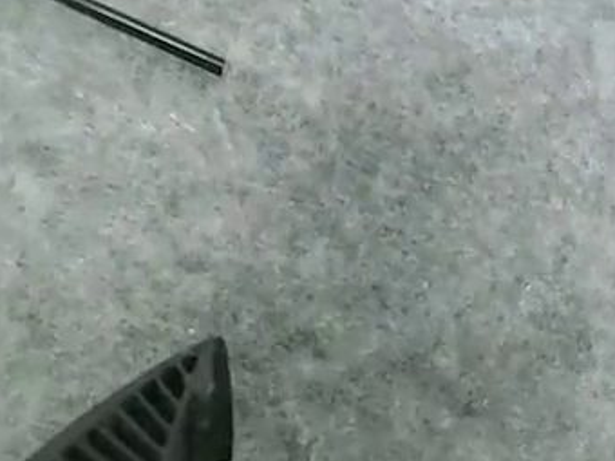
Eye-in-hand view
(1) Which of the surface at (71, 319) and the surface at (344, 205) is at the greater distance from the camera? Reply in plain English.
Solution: The surface at (344, 205) is the more distant one.
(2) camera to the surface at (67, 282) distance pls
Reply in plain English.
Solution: Roughly 15.8 cm.
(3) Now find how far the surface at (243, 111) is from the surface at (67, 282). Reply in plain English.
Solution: Best guess: 5.4 cm.
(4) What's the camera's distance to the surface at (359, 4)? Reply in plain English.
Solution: The surface at (359, 4) sits about 20.1 cm away.
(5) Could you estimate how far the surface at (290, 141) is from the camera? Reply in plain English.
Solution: 18.2 cm or so.
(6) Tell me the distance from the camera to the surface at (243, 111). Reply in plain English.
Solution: Around 18.2 cm.
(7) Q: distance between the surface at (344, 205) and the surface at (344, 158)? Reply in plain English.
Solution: Just about 1.2 cm.
